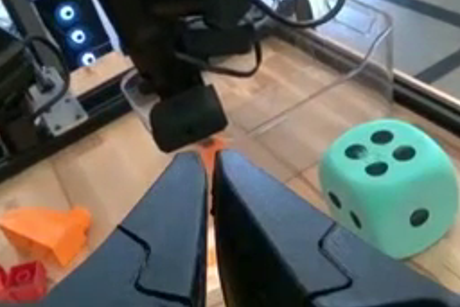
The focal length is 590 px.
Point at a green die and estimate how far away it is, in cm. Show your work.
Position in the image: (390, 189)
Endpoints: (334, 144), (450, 226)
Span in pixels = sqrt((450 - 334)^2 + (226 - 144)^2) = 142 px
Actual span ≈ 10.6 cm
Distance = focal length * actual span / span in pixels = 590 * 10.6 / 142 = 44.0 cm
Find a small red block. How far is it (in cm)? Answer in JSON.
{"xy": [27, 273], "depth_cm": 56.0}
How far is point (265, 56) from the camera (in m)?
0.786
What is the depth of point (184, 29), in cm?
50.3
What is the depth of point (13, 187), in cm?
73.1
